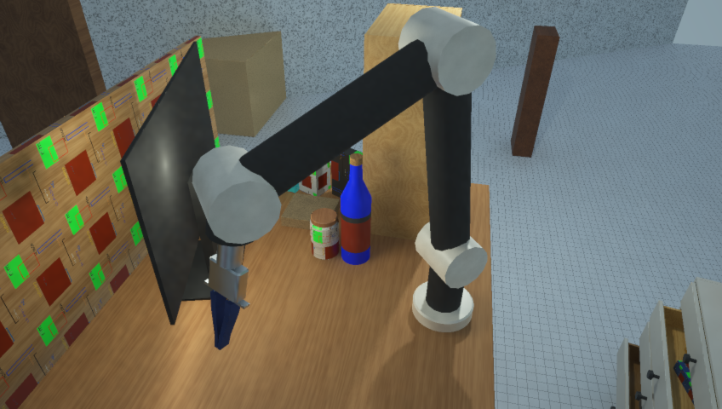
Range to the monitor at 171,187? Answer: 0.973 m
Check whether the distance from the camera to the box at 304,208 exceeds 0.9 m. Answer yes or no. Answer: yes
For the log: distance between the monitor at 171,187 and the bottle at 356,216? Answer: 0.429 m
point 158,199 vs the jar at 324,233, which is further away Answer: the jar at 324,233
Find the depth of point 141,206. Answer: 0.809 m
